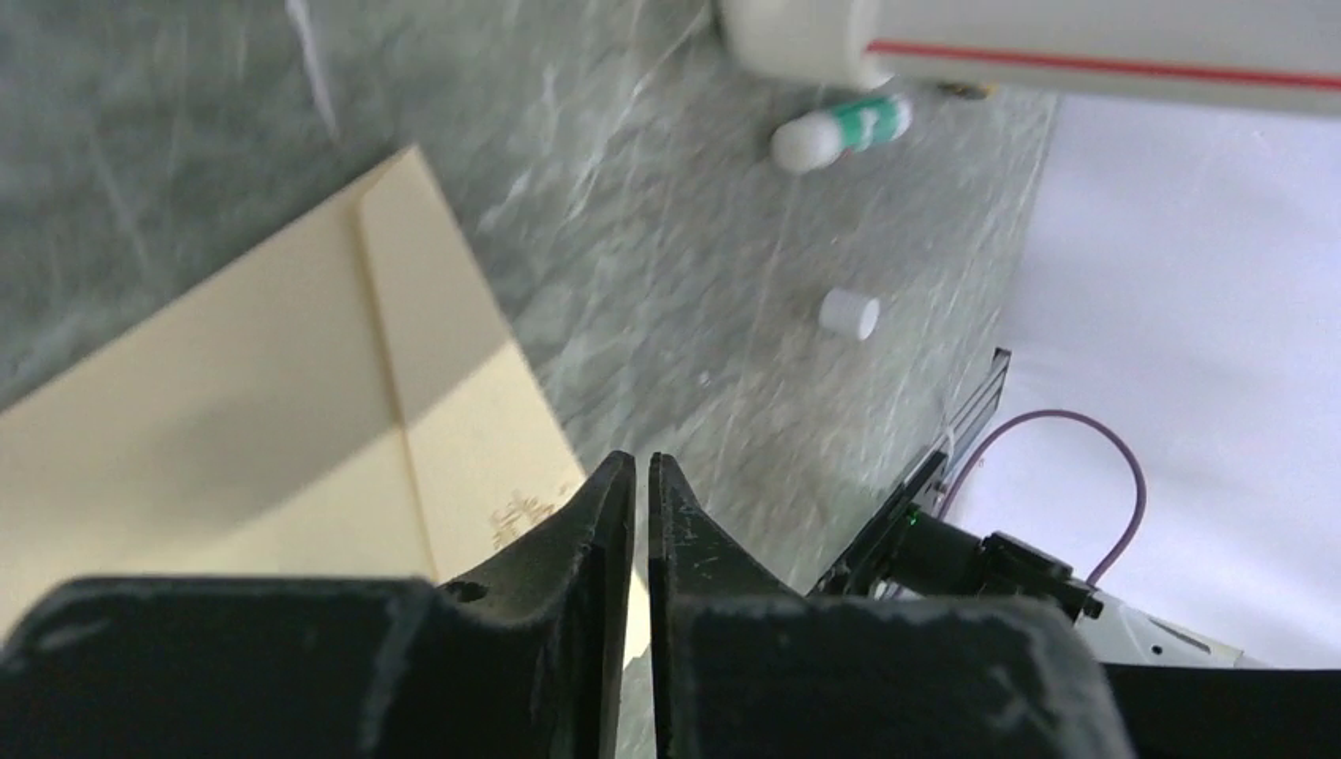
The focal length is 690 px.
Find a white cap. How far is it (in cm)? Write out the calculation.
Pixel: (849, 312)
Edge pixels: (822, 304), (874, 322)
Apparent span = √((874 − 822)² + (322 − 304)²) = 55 px
Actual span ≈ 2.5 cm
Depth = focal length × actual span / apparent span = 690 × 2.5 / 55 = 31.4 cm
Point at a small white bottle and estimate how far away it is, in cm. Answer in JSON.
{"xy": [840, 130], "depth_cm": 23.8}
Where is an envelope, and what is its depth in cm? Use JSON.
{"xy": [304, 430], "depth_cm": 14.0}
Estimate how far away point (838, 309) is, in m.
0.314
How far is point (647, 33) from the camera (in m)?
0.178
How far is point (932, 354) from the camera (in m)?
0.494
